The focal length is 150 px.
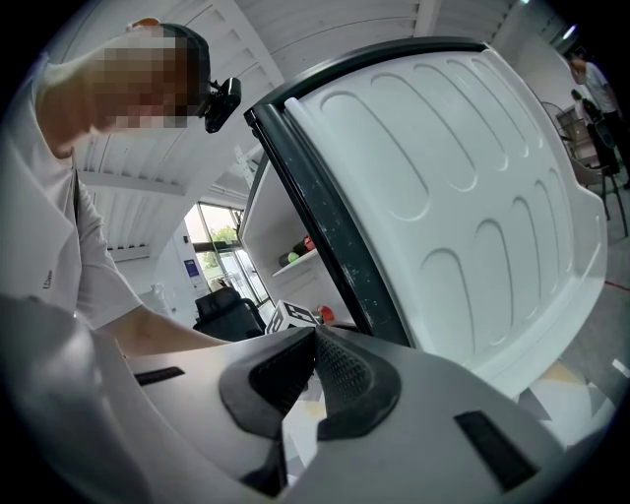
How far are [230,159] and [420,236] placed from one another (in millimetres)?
2207

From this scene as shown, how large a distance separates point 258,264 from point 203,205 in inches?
208.10

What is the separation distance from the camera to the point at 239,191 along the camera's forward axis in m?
5.110

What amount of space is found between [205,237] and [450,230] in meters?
5.023

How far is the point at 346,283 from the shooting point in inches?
4.60

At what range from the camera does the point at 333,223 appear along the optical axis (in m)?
0.111

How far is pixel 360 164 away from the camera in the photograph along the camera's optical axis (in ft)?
0.345

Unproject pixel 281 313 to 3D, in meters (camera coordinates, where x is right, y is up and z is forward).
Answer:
(-0.050, -0.089, 0.205)

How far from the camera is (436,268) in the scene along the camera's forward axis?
0.101 m

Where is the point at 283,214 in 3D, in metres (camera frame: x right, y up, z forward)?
(-0.094, 0.116, 0.435)

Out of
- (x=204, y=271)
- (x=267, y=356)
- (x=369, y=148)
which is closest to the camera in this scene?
(x=267, y=356)

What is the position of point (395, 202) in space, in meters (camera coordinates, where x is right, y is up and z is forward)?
(0.062, 0.039, 0.104)

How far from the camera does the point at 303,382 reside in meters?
0.081

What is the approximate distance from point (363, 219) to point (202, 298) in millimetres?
1129

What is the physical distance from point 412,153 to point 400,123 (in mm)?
30

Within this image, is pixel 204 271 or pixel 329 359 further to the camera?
pixel 204 271

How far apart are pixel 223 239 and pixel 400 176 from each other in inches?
210.98

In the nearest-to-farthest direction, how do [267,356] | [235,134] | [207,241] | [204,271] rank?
[267,356]
[235,134]
[204,271]
[207,241]

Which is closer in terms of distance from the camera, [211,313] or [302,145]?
[302,145]

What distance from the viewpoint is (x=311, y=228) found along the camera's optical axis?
0.125m

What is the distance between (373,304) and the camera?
0.110 metres

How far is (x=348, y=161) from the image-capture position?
0.349 ft

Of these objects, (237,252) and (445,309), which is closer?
(445,309)
